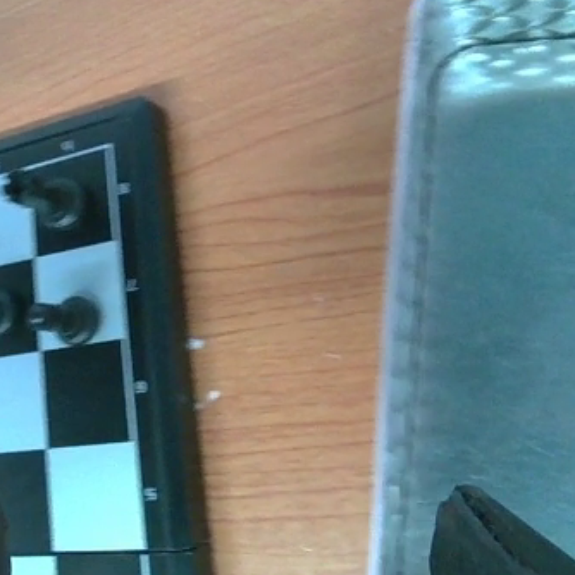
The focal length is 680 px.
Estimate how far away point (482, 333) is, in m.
0.18
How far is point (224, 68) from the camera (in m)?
0.23
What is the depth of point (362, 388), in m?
0.20
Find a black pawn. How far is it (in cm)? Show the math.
Pixel: (73, 319)
Endpoints: (28, 321), (98, 321)
Apparent size = 98 - 28 = 70 px
True size ≈ 2.2 cm
Distance = focal length × true size / apparent size = 680 × 2.2 / 70 = 21.4 cm
